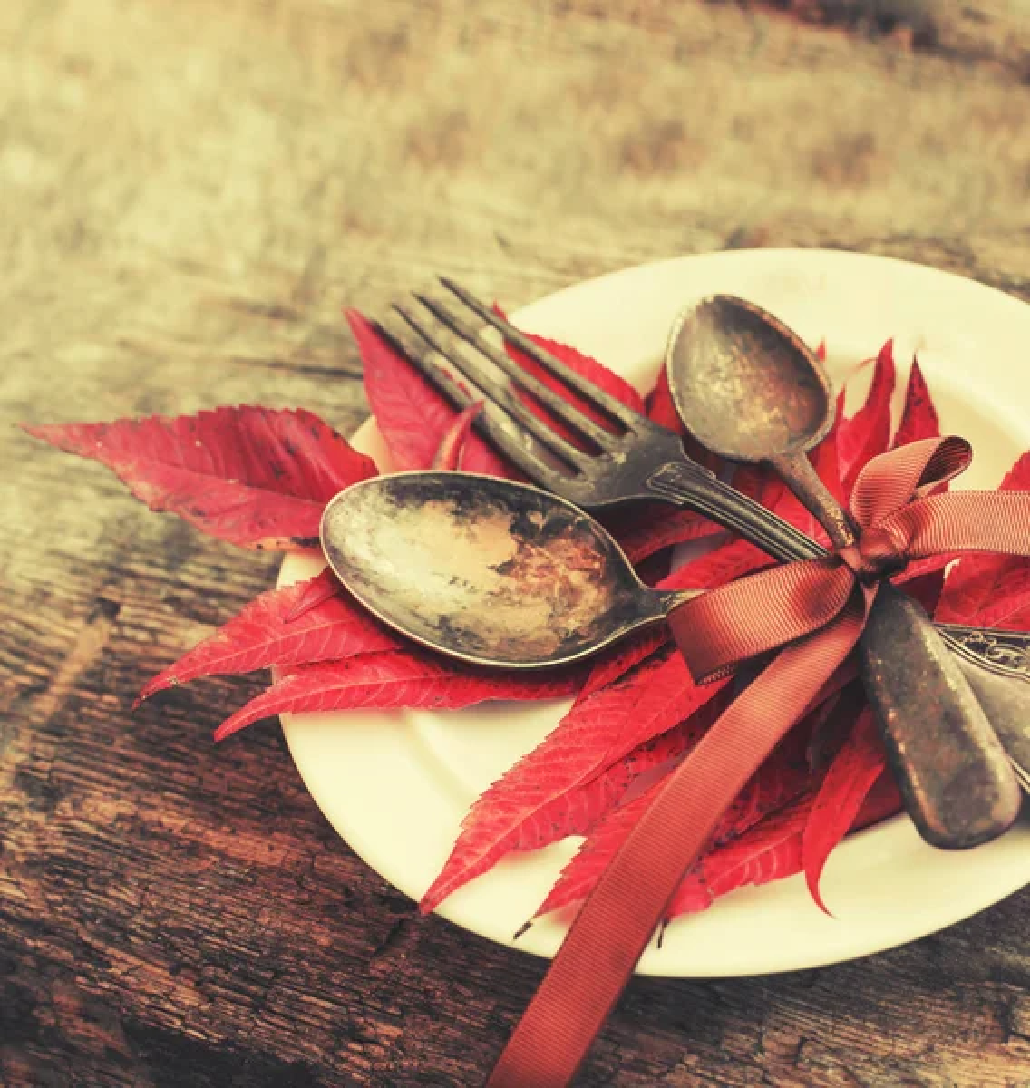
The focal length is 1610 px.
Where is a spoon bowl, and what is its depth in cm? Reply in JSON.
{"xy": [485, 570], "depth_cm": 33.2}
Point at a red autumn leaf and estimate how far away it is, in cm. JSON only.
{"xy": [392, 688], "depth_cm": 31.9}
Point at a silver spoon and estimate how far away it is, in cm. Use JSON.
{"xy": [902, 644], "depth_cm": 29.1}
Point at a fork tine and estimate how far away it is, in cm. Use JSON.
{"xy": [548, 359], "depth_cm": 36.1}
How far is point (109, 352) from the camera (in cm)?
44.1
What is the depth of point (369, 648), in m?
0.32
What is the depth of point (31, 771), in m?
0.37
